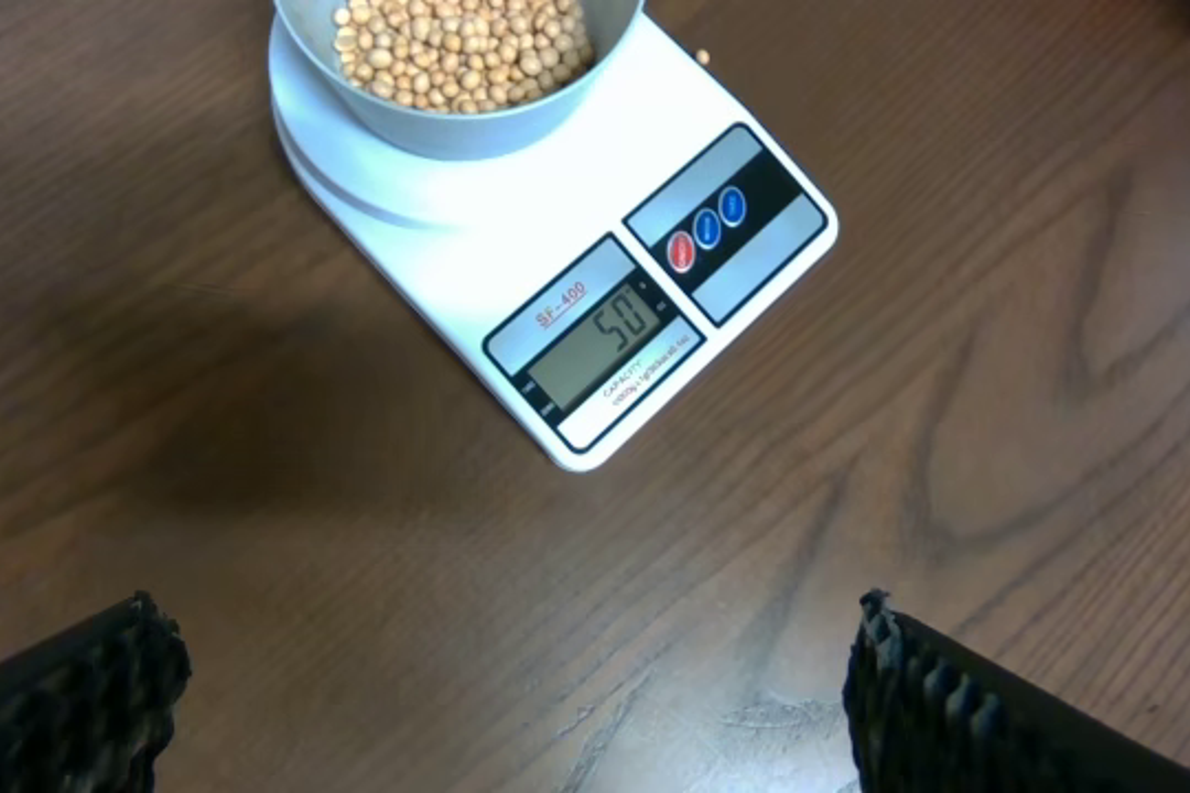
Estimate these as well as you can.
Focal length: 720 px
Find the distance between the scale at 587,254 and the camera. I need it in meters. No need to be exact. about 0.27 meters
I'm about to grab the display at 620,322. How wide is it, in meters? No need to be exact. about 0.02 meters
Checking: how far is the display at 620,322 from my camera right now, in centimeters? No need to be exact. about 27 centimeters
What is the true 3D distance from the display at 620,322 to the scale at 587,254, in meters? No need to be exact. about 0.03 meters
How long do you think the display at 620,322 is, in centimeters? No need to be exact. about 5 centimeters
